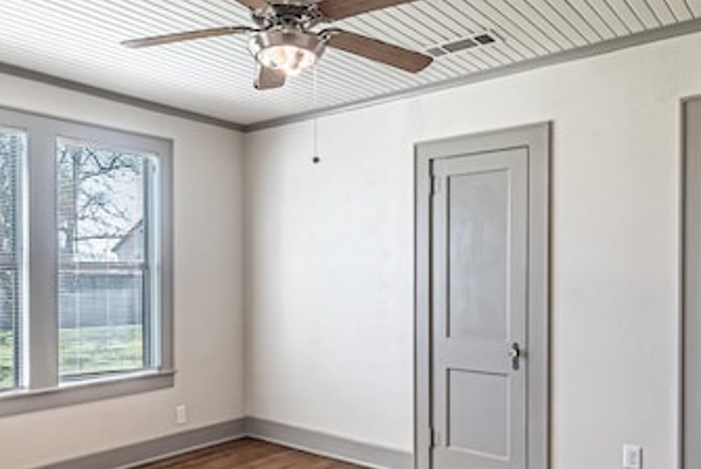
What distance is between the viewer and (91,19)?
3247 mm

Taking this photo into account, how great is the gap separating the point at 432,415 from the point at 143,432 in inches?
85.7

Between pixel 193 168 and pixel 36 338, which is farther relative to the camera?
pixel 193 168

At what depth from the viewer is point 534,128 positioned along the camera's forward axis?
4041mm

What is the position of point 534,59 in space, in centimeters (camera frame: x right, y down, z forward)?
(111, -105, 403)

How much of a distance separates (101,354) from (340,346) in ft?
5.93

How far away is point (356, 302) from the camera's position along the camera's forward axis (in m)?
4.83

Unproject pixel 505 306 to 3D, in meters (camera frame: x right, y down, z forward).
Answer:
(0.98, 0.48, 4.10)

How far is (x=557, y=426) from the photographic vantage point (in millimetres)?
3836

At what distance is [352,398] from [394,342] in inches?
23.9

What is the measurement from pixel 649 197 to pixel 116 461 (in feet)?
12.8

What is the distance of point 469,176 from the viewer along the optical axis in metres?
4.30

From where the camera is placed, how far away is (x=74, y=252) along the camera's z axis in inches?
168

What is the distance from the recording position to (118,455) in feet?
14.4

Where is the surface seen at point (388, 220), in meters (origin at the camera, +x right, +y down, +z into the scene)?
(0.27, -0.09, 4.68)

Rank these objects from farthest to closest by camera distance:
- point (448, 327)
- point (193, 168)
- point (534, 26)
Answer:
point (193, 168)
point (448, 327)
point (534, 26)

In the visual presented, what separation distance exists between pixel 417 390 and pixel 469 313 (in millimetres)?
684

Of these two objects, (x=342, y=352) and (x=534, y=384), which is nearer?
(x=534, y=384)

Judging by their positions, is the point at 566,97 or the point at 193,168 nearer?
the point at 566,97

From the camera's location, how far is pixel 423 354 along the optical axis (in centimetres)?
441

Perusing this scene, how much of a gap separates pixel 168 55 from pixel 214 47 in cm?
33

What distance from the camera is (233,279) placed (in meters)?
5.45

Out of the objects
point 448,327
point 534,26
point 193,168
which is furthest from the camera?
point 193,168
